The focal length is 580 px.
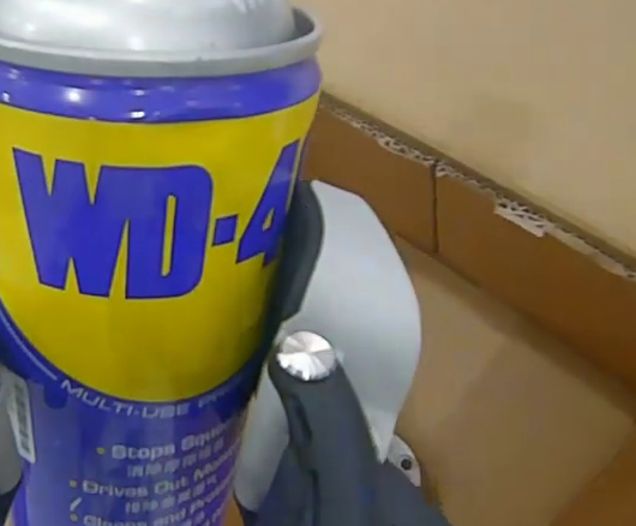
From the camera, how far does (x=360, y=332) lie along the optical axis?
0.306 feet

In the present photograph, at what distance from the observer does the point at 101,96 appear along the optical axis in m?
0.069

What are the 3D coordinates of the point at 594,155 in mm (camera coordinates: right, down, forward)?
(110, -44, 266)

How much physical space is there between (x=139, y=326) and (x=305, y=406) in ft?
0.093

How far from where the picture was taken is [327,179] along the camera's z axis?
437 millimetres

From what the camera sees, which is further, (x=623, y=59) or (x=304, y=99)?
(x=623, y=59)

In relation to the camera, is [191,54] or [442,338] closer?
[191,54]

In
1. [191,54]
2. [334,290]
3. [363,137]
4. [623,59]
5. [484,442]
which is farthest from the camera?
[484,442]

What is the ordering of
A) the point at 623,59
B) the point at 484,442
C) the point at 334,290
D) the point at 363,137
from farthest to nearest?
the point at 484,442, the point at 363,137, the point at 623,59, the point at 334,290

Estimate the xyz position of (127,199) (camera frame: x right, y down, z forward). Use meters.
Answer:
(-0.026, -0.009, 0.076)

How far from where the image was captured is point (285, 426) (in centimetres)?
8.6

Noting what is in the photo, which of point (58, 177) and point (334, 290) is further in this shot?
point (334, 290)

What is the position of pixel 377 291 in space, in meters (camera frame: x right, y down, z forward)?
(0.008, 0.004, 0.096)

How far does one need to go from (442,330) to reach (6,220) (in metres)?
0.370

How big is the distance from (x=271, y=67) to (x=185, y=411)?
60mm

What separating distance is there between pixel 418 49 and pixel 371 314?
0.231 metres

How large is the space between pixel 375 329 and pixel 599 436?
34.5 centimetres

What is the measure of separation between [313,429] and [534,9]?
0.846 feet

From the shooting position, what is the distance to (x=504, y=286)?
1.285 ft

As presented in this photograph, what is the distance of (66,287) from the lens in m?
0.082

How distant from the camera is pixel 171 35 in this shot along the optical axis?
0.073m

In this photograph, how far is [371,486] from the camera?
7.6 cm

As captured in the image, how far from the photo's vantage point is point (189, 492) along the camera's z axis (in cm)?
11.1
